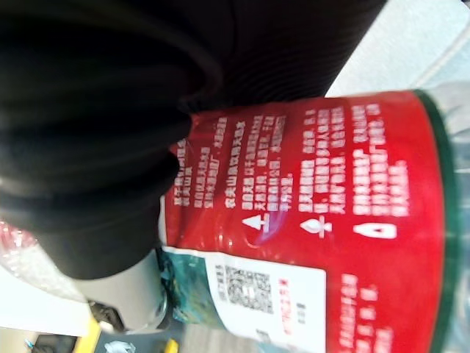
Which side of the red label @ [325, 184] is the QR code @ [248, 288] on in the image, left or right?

Left

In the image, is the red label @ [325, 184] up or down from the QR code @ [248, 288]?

Up

